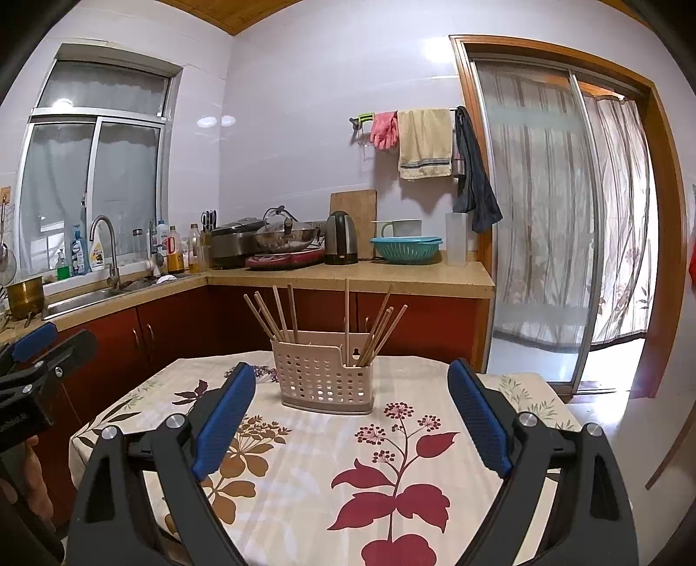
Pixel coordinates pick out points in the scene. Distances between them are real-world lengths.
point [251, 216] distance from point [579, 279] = 2068 mm.
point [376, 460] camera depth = 351 mm.
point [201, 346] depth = 1055 mm.
